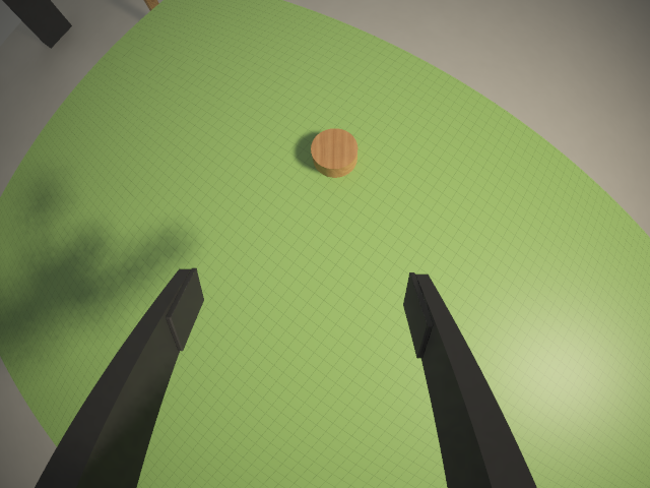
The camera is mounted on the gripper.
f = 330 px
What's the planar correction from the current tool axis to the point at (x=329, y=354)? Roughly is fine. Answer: right by 1 inch, then down by 6 inches
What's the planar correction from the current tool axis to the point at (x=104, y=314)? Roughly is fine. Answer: left by 10 inches, then down by 6 inches
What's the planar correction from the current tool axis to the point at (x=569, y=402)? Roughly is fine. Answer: right by 11 inches, then down by 8 inches
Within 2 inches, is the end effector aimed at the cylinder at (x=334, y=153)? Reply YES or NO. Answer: YES
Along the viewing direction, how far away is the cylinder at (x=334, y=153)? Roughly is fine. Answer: 13 inches
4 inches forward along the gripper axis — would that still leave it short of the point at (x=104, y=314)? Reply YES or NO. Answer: YES
